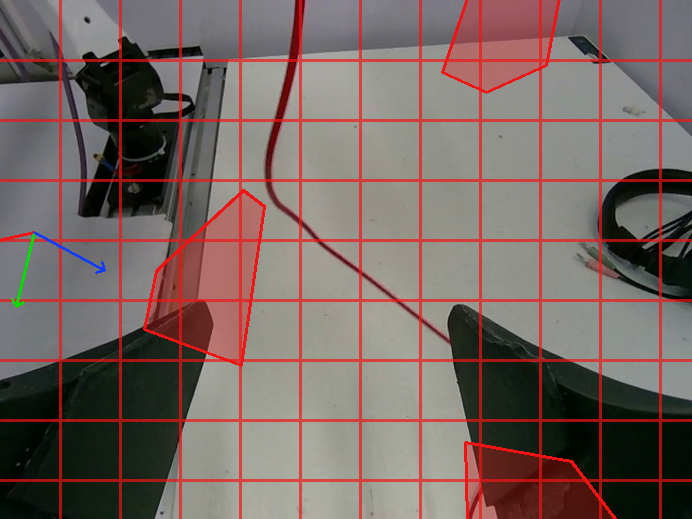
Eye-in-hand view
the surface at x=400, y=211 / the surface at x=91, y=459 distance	477 mm.
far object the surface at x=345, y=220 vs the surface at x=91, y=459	The surface at x=345, y=220.
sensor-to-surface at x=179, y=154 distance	606 mm.
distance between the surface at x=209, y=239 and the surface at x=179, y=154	179 mm.
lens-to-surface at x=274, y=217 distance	528 mm.
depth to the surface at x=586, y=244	488 mm.
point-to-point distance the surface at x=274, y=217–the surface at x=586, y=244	373 mm.
